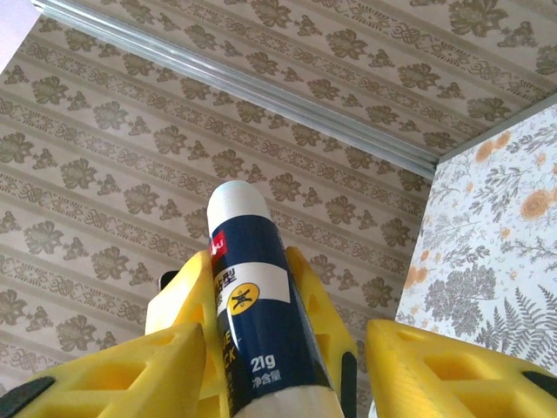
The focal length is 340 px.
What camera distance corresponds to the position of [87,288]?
658 millimetres

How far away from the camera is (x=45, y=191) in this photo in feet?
2.23

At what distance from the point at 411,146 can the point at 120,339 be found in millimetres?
740

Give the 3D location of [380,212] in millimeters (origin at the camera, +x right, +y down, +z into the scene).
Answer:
(229, 8, 780)

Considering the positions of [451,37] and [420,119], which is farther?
[420,119]

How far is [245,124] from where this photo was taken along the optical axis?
0.77m

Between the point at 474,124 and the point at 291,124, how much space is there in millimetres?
375

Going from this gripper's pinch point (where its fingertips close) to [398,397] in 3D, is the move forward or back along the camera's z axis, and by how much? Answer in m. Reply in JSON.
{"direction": "back", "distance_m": 0.022}

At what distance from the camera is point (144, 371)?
0.07 meters

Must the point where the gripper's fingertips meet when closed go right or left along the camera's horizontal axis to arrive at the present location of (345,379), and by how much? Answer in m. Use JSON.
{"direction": "right", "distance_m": 0.020}

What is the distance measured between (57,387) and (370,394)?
75.6 centimetres

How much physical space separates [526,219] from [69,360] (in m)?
0.79

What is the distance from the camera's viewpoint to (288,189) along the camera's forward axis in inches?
29.81

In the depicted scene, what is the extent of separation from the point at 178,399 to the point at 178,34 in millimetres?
775

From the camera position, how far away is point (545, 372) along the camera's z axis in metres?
0.06

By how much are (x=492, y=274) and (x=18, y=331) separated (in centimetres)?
80.6

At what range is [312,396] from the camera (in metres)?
0.07

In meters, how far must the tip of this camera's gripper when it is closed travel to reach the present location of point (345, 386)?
0.03

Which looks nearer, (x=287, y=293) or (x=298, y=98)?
(x=287, y=293)

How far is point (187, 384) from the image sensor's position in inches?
3.14

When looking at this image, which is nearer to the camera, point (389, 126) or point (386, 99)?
point (386, 99)

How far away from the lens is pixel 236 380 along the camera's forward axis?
0.257ft

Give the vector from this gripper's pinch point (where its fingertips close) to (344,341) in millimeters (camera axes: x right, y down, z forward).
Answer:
(19, 7, 15)

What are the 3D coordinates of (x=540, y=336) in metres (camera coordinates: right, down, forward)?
(0.276, 0.136, 0.357)

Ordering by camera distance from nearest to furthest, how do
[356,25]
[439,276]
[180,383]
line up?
[180,383], [356,25], [439,276]

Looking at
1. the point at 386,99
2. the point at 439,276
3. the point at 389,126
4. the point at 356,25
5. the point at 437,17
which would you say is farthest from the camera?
the point at 389,126

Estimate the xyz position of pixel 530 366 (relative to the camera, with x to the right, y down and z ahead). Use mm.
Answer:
(49, 31, 66)
